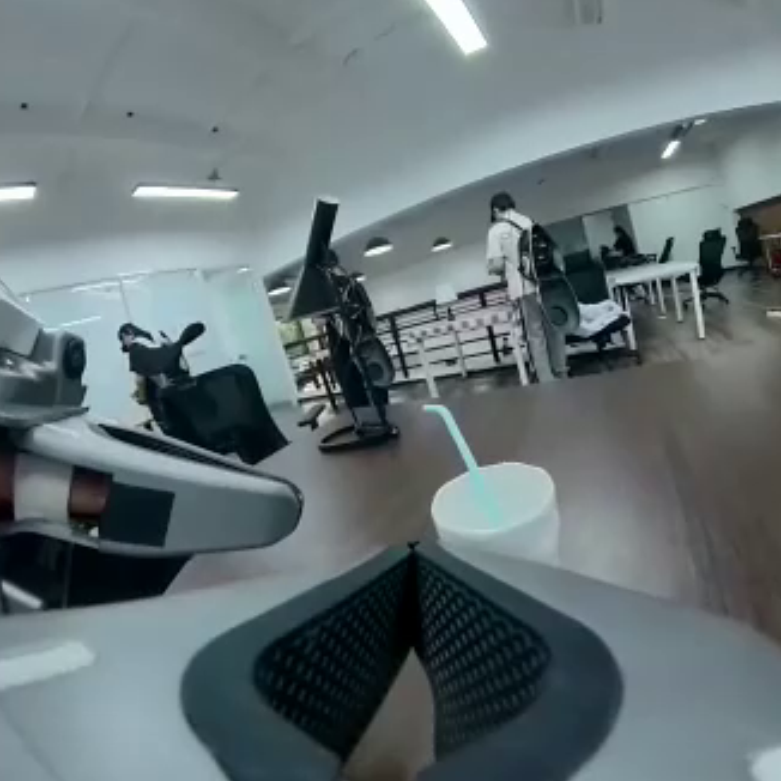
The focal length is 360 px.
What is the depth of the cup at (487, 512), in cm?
27.2
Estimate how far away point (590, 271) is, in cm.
302.8
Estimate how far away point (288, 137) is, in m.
4.006
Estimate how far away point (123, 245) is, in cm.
351.3
